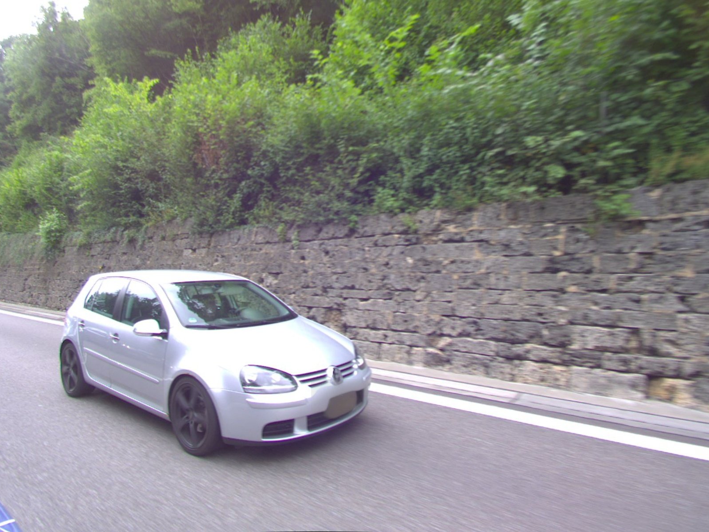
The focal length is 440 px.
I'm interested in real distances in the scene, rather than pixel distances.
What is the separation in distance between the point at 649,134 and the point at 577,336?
2.39 metres

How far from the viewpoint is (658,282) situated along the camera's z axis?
4.86m

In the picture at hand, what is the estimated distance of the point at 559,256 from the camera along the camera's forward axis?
552cm

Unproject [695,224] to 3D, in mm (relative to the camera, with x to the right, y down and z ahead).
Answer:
(3494, -419, 4839)

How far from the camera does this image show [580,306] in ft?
17.2

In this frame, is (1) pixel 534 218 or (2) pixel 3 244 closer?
(1) pixel 534 218

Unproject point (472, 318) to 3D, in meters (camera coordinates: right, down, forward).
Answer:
(1.55, 0.67, 5.97)

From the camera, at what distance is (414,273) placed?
6.60 m

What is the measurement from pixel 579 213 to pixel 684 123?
1.45 m

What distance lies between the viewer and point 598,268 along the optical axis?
5.21 meters

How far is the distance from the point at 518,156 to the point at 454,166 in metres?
0.90

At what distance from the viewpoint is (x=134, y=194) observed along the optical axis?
12738mm

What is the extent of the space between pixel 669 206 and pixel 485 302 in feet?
7.16

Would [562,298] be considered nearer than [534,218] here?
Yes

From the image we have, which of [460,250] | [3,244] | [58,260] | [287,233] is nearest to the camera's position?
[460,250]

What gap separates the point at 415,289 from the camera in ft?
21.4

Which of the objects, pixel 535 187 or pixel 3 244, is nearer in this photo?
pixel 535 187

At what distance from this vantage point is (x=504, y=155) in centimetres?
647

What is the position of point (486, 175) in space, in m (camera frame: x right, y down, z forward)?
(1.91, -1.28, 6.60)

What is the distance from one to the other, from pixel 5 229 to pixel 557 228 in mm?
28290

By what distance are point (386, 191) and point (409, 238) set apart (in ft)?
3.15

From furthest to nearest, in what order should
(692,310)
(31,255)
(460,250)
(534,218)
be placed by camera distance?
1. (31,255)
2. (460,250)
3. (534,218)
4. (692,310)

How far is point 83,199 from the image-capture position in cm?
1551
